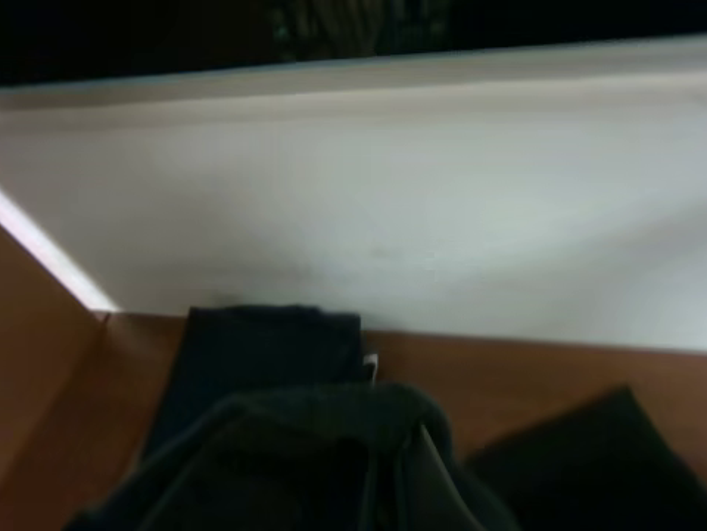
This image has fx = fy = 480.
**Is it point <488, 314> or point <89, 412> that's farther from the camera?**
point <89, 412>

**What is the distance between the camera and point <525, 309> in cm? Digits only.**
60.4

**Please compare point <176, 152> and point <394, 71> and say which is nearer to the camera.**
point <394, 71>

